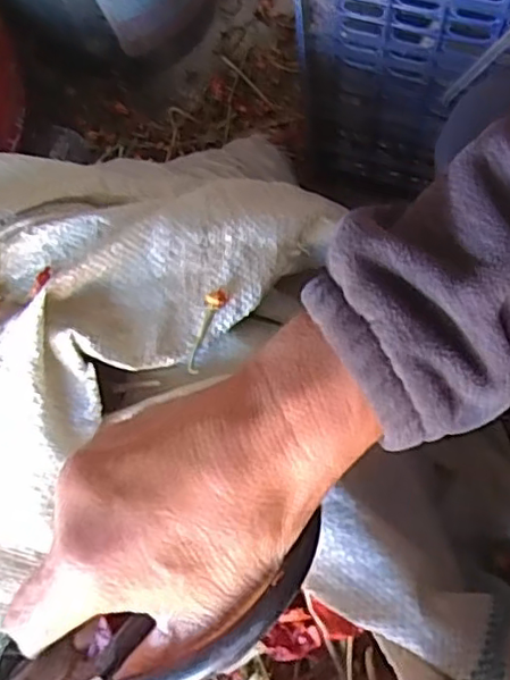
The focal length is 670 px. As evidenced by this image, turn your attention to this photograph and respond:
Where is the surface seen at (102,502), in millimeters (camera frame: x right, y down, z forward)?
(-51, 53, 251)

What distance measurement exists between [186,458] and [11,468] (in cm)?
14.7

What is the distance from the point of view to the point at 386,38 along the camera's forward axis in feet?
1.615

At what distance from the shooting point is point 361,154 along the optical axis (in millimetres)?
699

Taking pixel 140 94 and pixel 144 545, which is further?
pixel 140 94

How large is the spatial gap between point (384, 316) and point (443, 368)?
27mm

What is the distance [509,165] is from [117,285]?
0.710ft

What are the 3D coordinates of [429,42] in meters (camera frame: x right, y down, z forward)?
(0.137, -0.233, 0.481)

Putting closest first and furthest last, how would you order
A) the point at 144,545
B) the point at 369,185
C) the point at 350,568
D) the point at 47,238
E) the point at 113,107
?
the point at 144,545 < the point at 350,568 < the point at 47,238 < the point at 369,185 < the point at 113,107

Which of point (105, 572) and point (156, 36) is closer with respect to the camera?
point (105, 572)

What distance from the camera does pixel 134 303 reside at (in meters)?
0.373

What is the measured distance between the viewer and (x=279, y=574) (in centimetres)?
24.9

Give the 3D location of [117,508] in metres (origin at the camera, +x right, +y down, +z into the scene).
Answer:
(-0.046, 0.054, 0.249)

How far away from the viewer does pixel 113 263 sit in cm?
35.5

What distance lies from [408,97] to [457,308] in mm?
404

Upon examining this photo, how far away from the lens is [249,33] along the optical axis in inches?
33.98

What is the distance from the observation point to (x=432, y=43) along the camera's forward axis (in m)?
0.482

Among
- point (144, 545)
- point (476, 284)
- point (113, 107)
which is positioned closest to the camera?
point (476, 284)

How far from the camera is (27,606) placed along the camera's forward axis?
0.266 meters

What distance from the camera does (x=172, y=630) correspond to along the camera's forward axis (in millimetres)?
256

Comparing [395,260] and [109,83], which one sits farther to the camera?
[109,83]

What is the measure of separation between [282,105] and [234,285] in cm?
53.9

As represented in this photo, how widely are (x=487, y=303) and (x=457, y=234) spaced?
31mm
